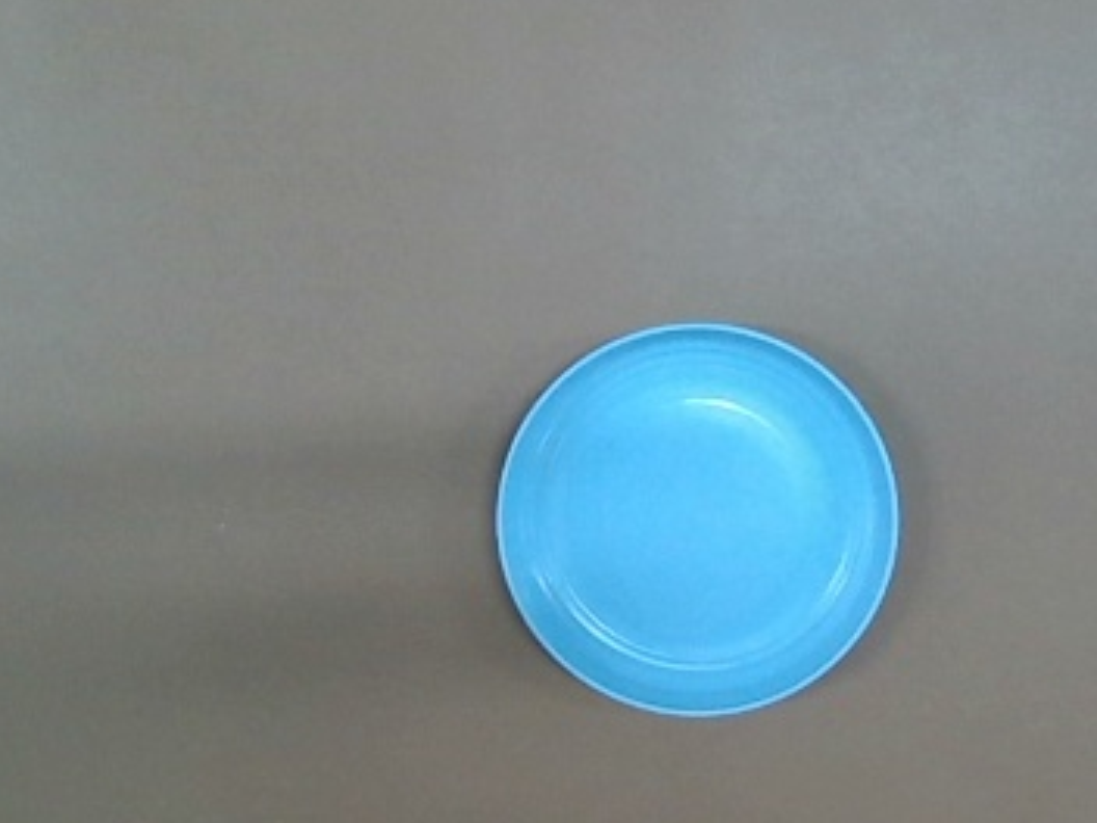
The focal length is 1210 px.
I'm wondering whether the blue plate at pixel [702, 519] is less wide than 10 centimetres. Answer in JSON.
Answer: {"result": false}
